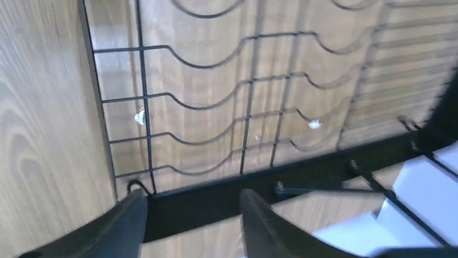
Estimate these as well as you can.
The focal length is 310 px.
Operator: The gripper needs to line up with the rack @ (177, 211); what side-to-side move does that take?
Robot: Best guess: 1.9 centimeters left.
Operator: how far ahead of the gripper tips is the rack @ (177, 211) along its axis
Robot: Close to 6.2 centimeters.
